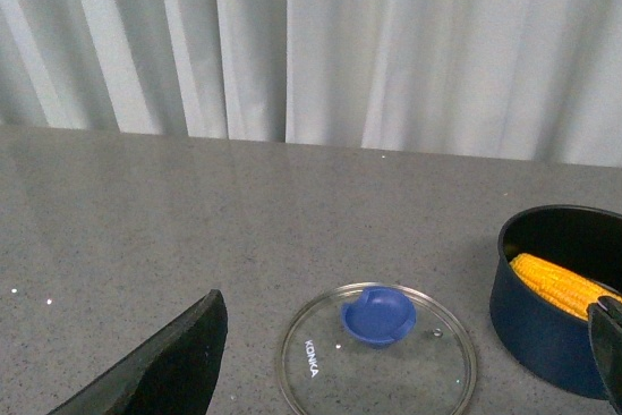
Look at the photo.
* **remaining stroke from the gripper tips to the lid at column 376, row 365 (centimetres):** 18.9
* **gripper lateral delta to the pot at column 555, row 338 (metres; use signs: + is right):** 0.139
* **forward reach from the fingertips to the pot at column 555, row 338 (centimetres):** 17.2
